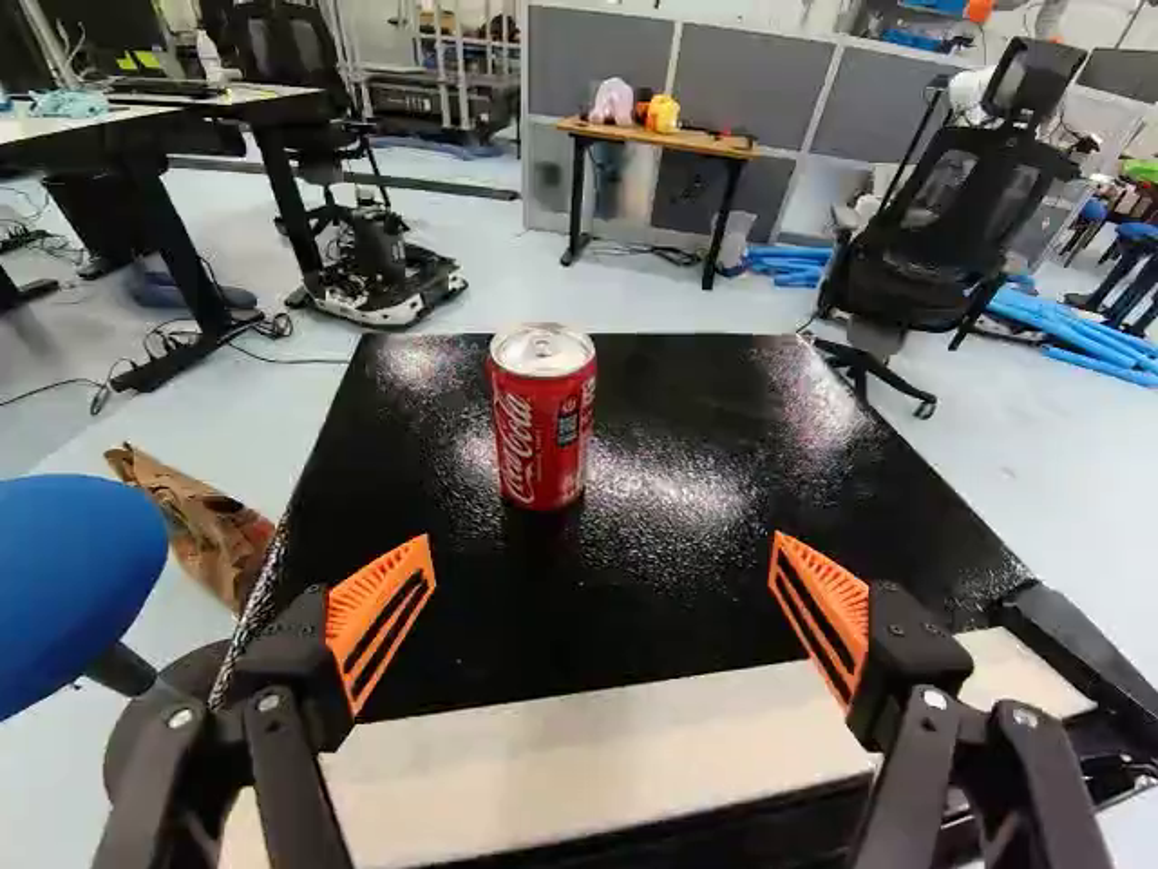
the red can span: 114 millimetres
distance from camera to the fridge: 235 millimetres
required jaw opening for the red can: 55 millimetres
